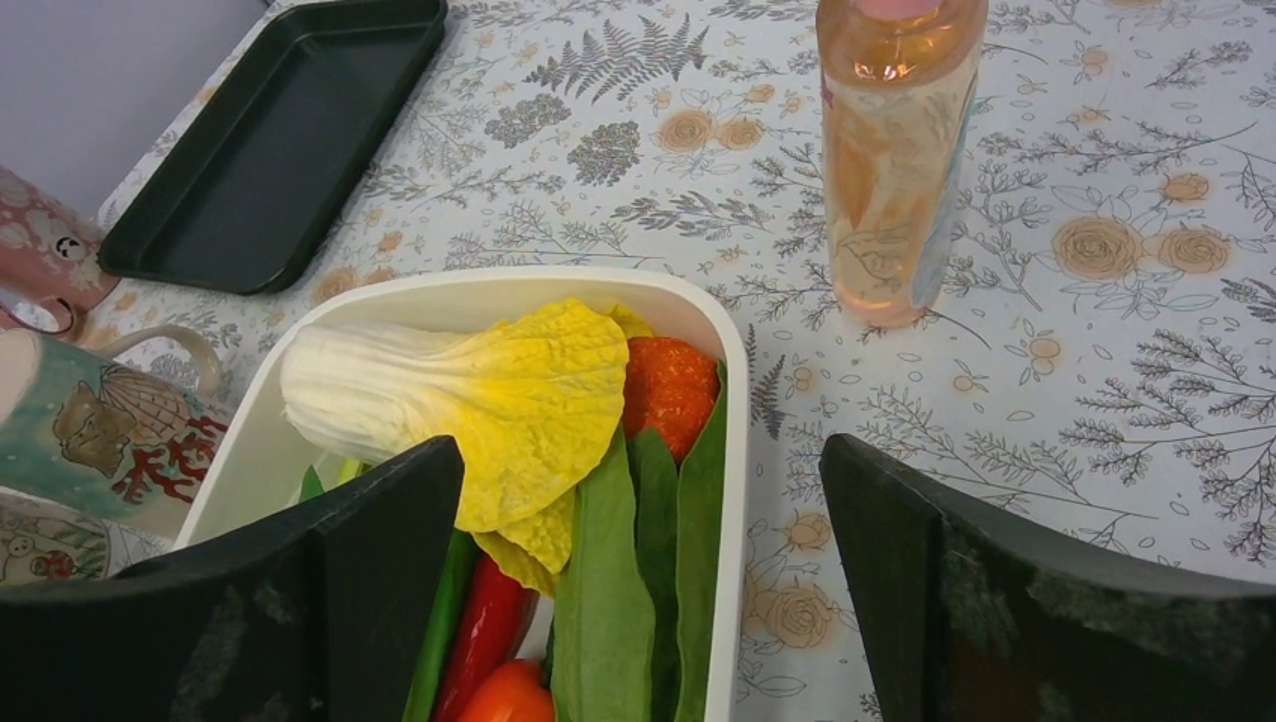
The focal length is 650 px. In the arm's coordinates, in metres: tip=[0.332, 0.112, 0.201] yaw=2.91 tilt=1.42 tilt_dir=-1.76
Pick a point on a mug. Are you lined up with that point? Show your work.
Mug: pixel (109, 435)
Spot straight below the gripper: (728, 562)
Error right in the picture ≈ -0.329 m
Error up in the picture ≈ 0.088 m
Picture right, in the arm's axes = (cos(yaw), sin(yaw)) = (cos(2.91), sin(2.91)) = (-0.973, 0.230)
Picture up, in the arm's axes = (-sin(yaw), cos(yaw)) = (-0.230, -0.973)
Move = error right * picture right + error up * picture up = -0.329 * (-0.973, 0.230) + 0.088 * (-0.230, -0.973) = (0.300, -0.161) m
Target = tip + move = (0.332, 0.112) + (0.300, -0.161) = (0.632, -0.049) m
Distance to move = sqrt(0.300^2 + (-0.161)^2) = 0.340 m
Lined up (within 0.02 m)? 0.340 >= 0.02, so no
